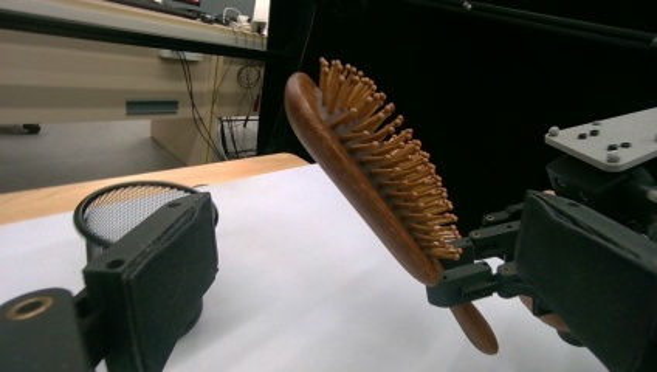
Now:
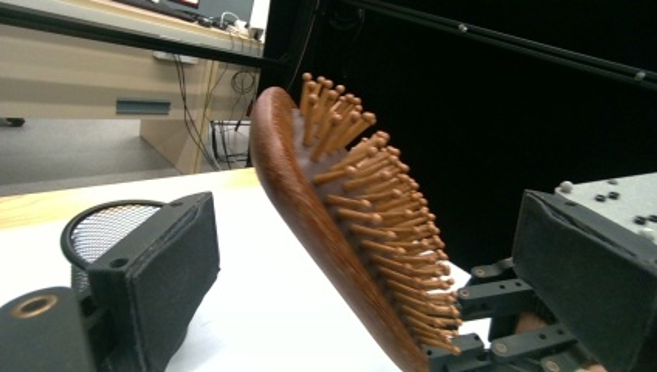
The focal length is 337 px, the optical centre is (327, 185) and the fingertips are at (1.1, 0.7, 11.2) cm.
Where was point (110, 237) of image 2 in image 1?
[122, 218]
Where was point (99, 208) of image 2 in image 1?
[111, 189]
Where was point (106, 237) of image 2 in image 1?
[117, 217]
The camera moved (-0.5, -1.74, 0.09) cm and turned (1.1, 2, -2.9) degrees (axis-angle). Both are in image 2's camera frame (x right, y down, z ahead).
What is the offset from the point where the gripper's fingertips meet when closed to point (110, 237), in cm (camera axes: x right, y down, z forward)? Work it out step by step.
Same point in image 1: (122, 218)
Lens distortion: small
With the camera's turn undone = (122, 218) rotated by (-1.1, -2, 2.9) degrees = (104, 214)
Shift in y = 214 - 237 = -23 px
Pixels from centre = 214 - 185 = 29 px
Depth = (focal length * move down - pixels from centre * move ahead) / shift = (337 * (-1.74) - 29 * 0.09) / (-23) = (-586.38 - 2.61) / (-23) = -588.99 / (-23) = 25.6 cm
Right of the camera: about -16.7 cm
Down from the camera: about 4.1 cm
From the fingertips = (right, down, depth) - fingertips = (-16.7, 4.1, 25.6) - (1.1, 0.7, 11.2) = (-17.8, 3.4, 14.4) cm
Between the fingers? no
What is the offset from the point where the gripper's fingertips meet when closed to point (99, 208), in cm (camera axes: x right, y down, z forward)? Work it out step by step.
Same point in image 1: (111, 189)
Lens distortion: small
With the camera's turn undone = (111, 189) rotated by (-1.1, -2, 2.9) degrees = (94, 184)
Shift in y = 184 - 208 = -24 px
Pixels from centre = 184 - 185 = -1 px
Depth = (focal length * move down - pixels from centre * move ahead) / shift = (337 * (-1.74) - (-1) * 0.09) / (-24) = (-586.38 - (-0.09)) / (-24) = -586.29 / (-24) = 24.4 cm
Right of the camera: about -16.7 cm
Down from the camera: about 1.7 cm
From the fingertips = (right, down, depth) - fingertips = (-16.7, 1.7, 24.4) - (1.1, 0.7, 11.2) = (-17.8, 1.0, 13.2) cm
Between the fingers? no
